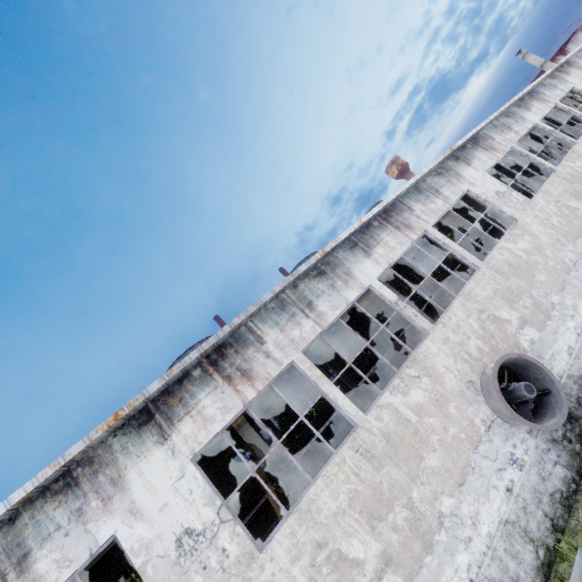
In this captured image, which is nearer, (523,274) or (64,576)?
(64,576)

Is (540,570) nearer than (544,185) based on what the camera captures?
Yes

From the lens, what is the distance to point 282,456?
2359 cm

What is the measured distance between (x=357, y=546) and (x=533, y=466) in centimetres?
554

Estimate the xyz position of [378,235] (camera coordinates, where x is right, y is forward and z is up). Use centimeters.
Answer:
(359, 1191, 225)

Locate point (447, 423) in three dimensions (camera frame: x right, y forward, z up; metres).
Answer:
(4.59, 8.52, -3.87)

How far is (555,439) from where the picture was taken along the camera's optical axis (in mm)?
8641

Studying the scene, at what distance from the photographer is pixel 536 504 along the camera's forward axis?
7.74 meters

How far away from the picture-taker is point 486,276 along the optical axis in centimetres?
1148

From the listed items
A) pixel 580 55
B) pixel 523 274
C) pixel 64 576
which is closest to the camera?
pixel 64 576

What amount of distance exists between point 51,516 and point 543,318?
15845 millimetres

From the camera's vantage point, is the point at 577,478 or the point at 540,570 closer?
the point at 540,570

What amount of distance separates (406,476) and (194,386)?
20.4 feet

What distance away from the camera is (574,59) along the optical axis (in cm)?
2469

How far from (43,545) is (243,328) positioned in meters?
6.45

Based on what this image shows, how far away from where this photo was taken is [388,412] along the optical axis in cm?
847

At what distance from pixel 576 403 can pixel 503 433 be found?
119 inches

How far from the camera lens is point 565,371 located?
9.81 m

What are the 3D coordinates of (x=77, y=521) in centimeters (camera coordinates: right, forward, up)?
(-477, 651, -516)

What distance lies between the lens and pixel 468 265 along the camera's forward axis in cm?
1192

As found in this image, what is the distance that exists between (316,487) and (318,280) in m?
6.21

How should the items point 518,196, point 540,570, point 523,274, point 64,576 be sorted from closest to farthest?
point 64,576 → point 540,570 → point 523,274 → point 518,196

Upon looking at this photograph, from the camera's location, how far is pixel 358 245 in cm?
1154
